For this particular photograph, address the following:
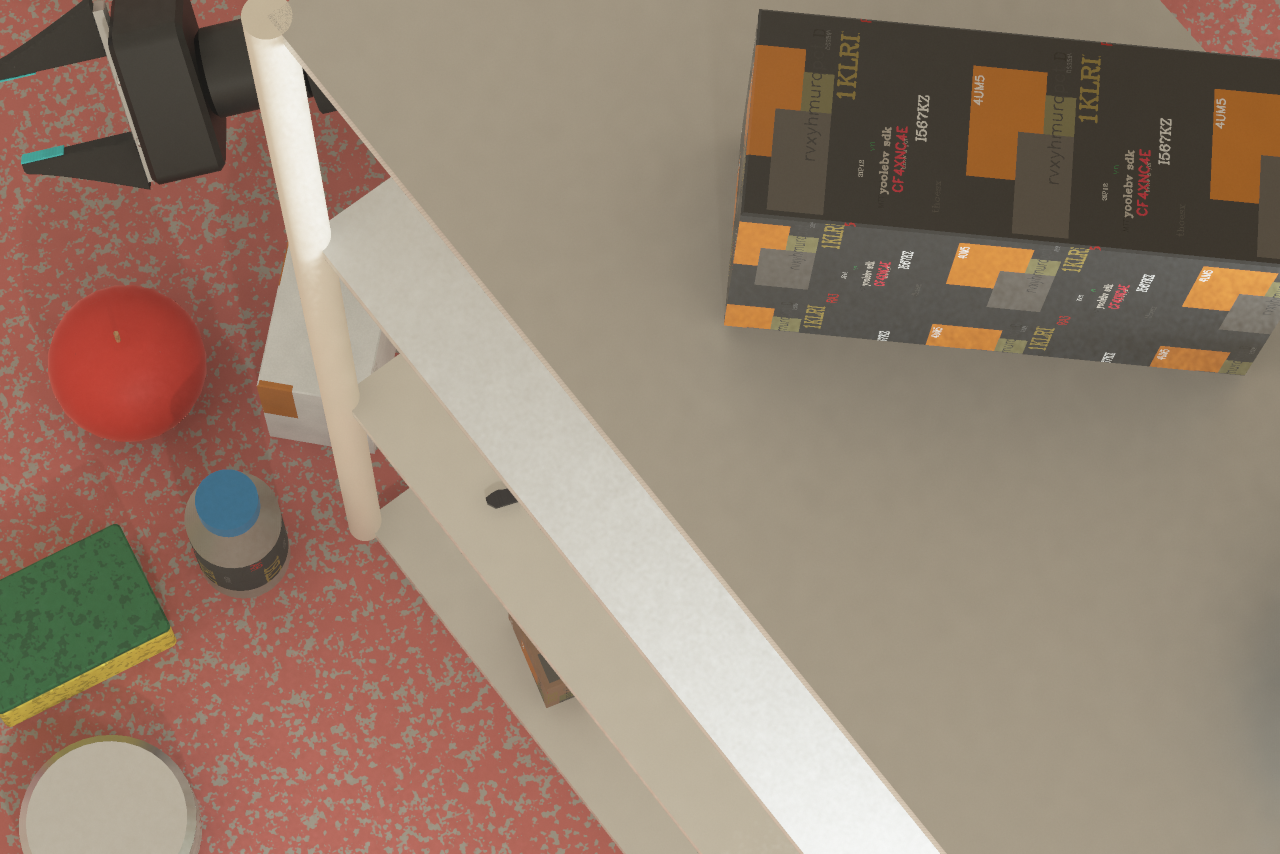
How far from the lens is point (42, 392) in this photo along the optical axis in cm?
168.7

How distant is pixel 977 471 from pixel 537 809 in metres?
0.63

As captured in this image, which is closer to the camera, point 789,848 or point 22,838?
point 789,848

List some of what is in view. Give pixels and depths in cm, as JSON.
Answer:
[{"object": "box", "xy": [1008, 193], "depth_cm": 96.9}]

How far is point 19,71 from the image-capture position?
1602 mm

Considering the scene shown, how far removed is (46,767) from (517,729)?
0.23 metres

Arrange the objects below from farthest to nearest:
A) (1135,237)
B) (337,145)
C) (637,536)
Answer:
(337,145) → (637,536) → (1135,237)

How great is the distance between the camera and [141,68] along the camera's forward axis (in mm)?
1580

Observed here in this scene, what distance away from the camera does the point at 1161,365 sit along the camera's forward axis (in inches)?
41.56

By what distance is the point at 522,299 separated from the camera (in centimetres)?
106.0

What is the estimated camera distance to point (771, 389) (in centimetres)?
105.3

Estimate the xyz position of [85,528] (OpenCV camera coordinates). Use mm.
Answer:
(-279, 51, 1666)

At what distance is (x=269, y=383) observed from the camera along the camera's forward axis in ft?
5.27

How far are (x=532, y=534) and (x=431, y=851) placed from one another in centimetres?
23.8

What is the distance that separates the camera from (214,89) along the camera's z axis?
5.240 feet

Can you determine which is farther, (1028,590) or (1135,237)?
(1028,590)

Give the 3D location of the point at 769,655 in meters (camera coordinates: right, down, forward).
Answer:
(0.048, 0.085, 1.234)

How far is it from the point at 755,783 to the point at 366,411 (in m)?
0.33
